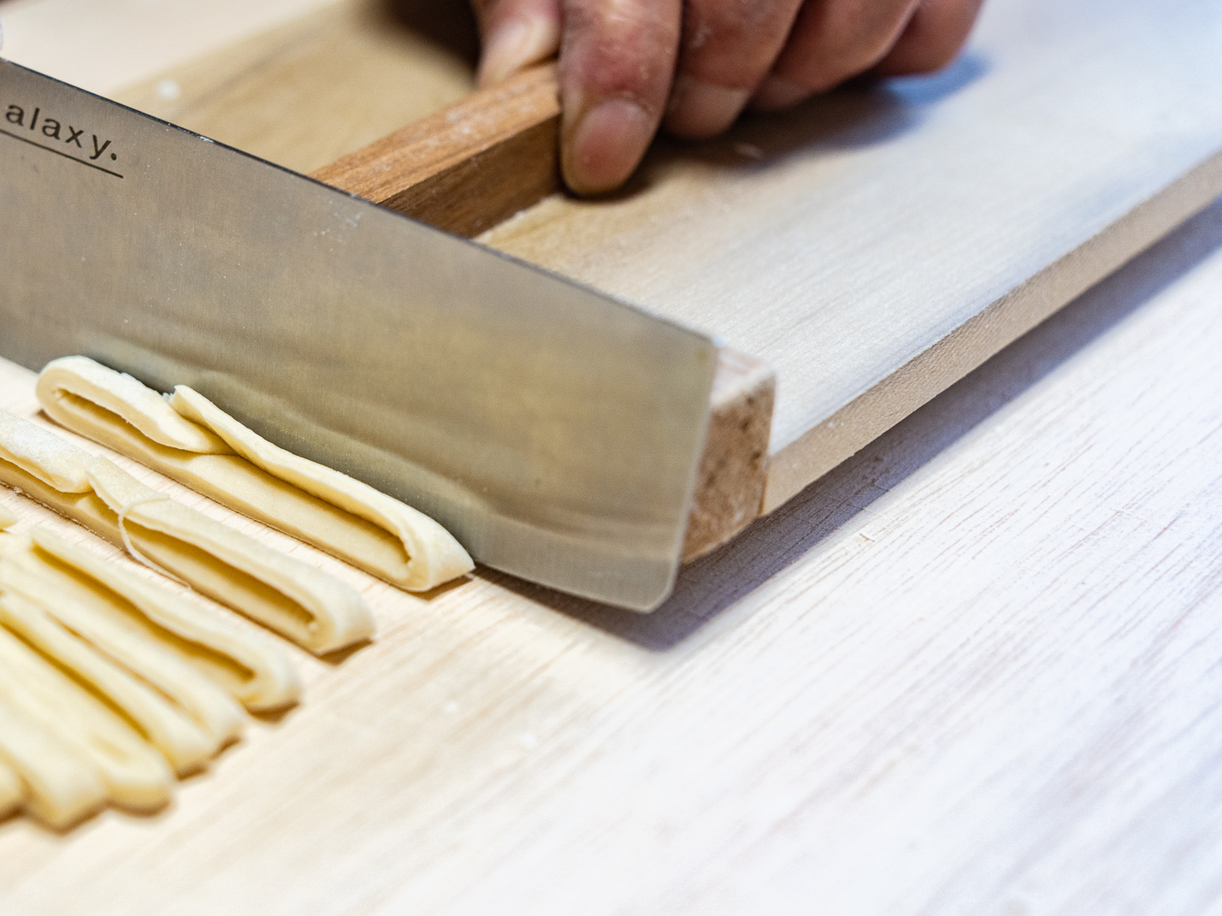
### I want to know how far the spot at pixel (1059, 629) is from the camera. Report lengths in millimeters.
375

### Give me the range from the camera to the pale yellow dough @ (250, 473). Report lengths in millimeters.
396

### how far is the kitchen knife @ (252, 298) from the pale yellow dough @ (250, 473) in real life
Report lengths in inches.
1.1

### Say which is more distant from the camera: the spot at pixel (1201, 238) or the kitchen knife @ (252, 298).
spot at pixel (1201, 238)

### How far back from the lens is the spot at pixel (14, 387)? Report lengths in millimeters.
427

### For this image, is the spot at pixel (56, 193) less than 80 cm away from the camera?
Yes

